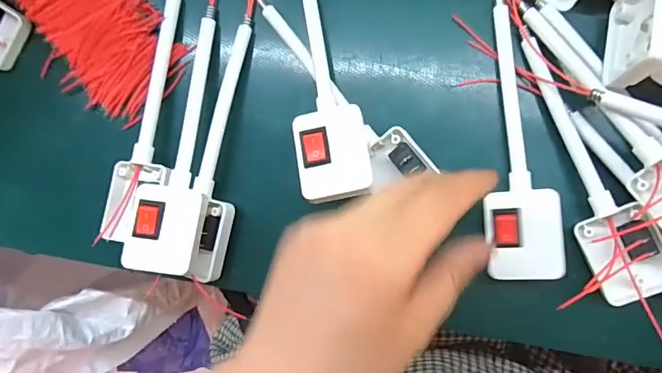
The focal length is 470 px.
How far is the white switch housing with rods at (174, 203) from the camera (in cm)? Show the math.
Endpoints: (211, 9), (168, 274)
Physical size ≈ 15.6 cm
Size in pixels = √((211 − 168)² + (274 − 9)²) = 268 px
Distance = focal length × physical size / size in pixels = 470 × 15.6 / 268 = 27.4 cm
